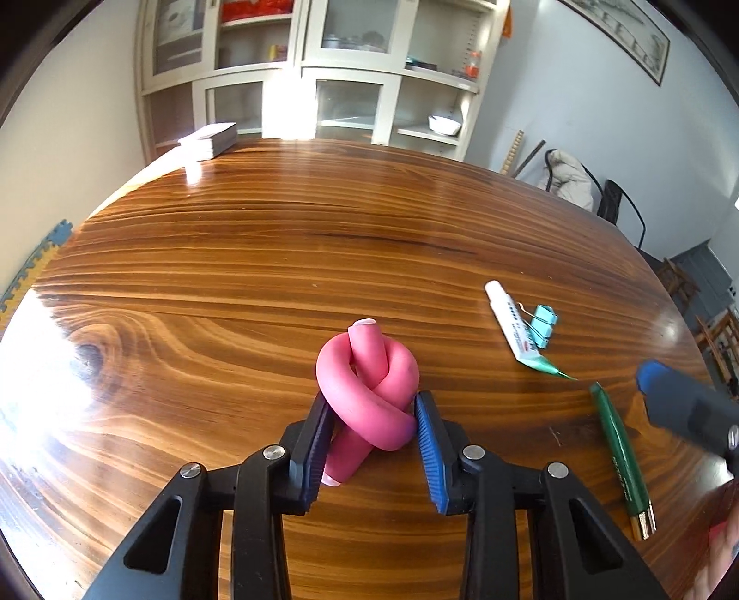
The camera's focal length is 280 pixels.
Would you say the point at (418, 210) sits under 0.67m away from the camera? yes
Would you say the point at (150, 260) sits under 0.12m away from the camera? no
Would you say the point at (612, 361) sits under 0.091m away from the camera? no
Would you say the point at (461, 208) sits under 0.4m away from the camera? yes
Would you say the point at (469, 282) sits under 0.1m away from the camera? no
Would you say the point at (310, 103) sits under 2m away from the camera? yes
